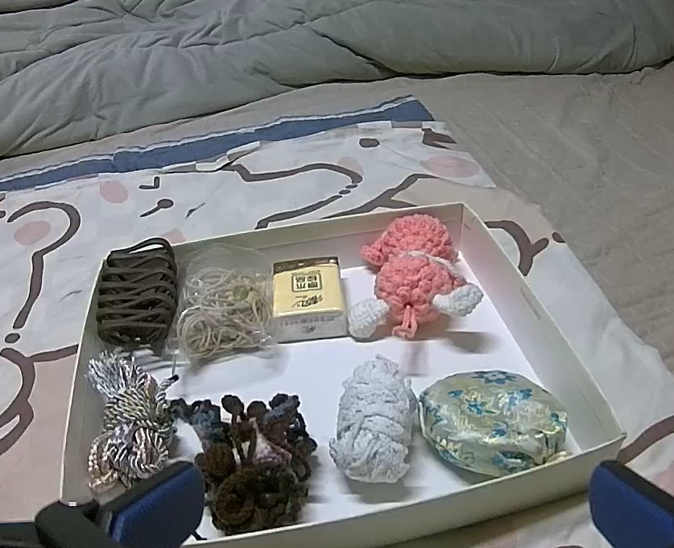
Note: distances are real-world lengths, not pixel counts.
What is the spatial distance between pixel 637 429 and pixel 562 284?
0.150m

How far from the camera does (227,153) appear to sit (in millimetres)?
693

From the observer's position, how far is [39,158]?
30.32 inches

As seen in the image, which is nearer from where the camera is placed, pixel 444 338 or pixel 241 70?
pixel 444 338

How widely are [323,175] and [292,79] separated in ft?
0.991

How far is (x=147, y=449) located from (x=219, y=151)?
44.8 centimetres

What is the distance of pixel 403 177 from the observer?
2.055 ft

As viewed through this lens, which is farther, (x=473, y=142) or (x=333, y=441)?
(x=473, y=142)

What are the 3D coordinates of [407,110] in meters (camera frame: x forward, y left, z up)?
(0.786, -0.092, 0.221)

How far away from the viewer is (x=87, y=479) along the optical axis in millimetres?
328

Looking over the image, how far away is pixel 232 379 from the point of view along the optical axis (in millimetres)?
421

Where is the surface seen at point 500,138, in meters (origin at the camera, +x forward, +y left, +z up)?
(0.742, -0.207, 0.178)

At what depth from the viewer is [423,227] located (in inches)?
19.01

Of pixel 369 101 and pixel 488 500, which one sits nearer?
pixel 488 500

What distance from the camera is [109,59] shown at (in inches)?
31.85

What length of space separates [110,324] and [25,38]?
716 millimetres

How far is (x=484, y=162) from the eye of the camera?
691 millimetres

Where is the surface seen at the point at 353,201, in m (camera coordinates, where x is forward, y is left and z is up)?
(0.600, -0.016, 0.073)

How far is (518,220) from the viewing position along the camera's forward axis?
52.7cm

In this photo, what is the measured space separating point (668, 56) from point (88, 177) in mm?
1031

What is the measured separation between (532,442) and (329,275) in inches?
8.51

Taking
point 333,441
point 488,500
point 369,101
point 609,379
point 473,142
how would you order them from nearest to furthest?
1. point 488,500
2. point 333,441
3. point 609,379
4. point 473,142
5. point 369,101

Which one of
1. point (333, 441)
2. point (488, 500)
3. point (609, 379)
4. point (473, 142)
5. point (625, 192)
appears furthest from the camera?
point (473, 142)
